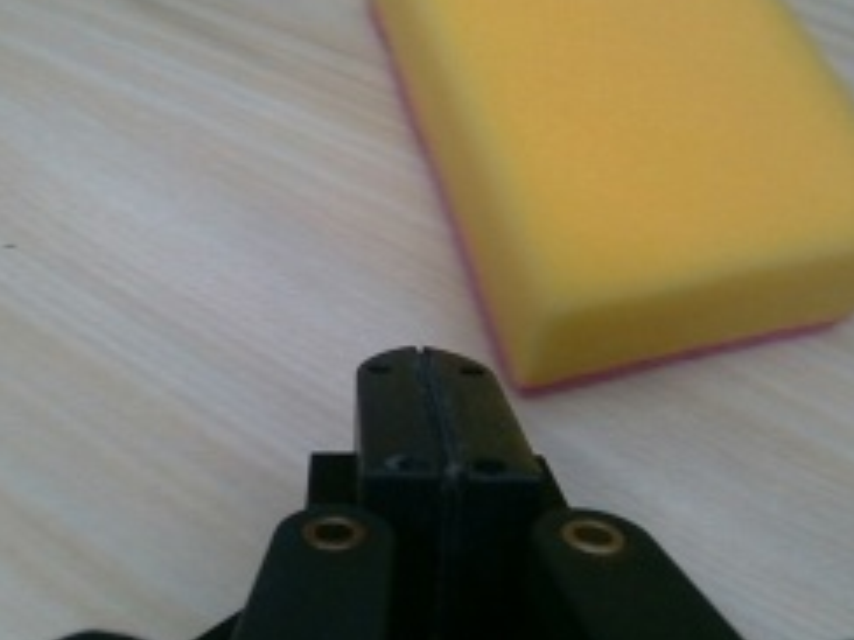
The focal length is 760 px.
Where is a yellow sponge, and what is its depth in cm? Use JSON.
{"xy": [691, 218], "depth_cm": 12.2}
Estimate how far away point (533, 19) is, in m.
0.141
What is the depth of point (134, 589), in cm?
12.4
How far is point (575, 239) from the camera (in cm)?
12.0
